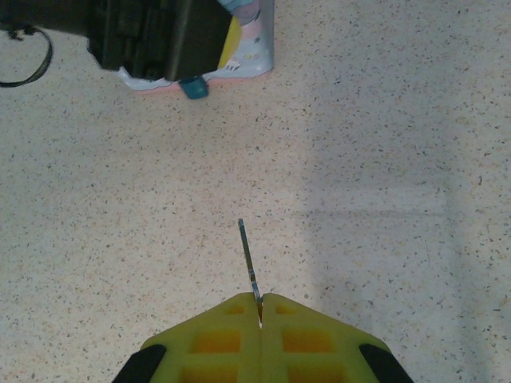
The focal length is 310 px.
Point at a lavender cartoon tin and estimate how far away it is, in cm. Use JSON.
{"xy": [254, 44], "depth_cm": 29.2}
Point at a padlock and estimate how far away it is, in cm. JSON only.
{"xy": [193, 86], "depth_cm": 32.6}
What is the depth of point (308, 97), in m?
0.310
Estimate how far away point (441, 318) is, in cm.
23.0
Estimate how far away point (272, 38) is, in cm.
32.4
